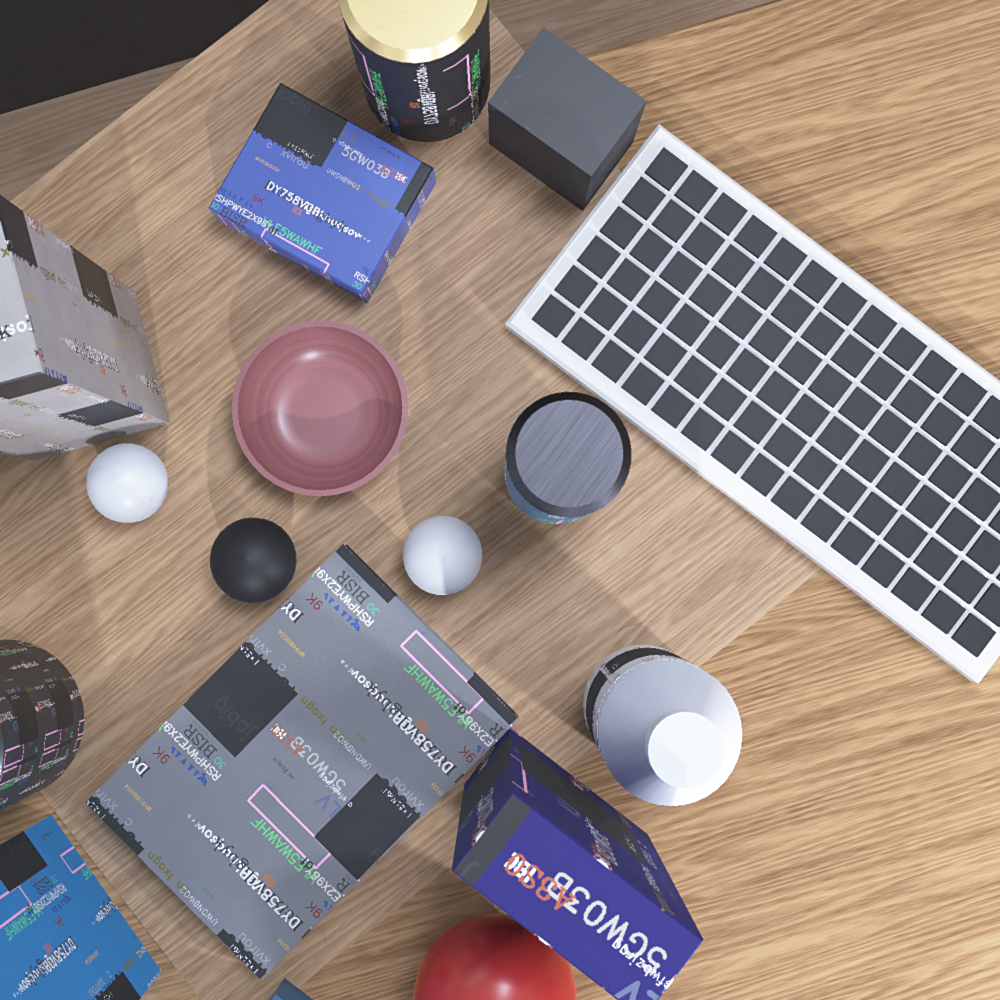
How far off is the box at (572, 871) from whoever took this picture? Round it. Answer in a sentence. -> The photo places the box at (572, 871) at a depth of 50cm.
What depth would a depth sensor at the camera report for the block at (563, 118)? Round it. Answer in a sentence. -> In this image, the depth of the block at (563, 118) is roughly 63cm.
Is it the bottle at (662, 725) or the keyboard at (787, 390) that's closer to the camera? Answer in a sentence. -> Of the bottle at (662, 725) and the keyboard at (787, 390), the shallower in depth is the bottle.
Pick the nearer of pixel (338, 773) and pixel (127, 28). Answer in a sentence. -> Pixel (338, 773) and pixel (127, 28) differ in depth, and the closer of them is pixel (338, 773).
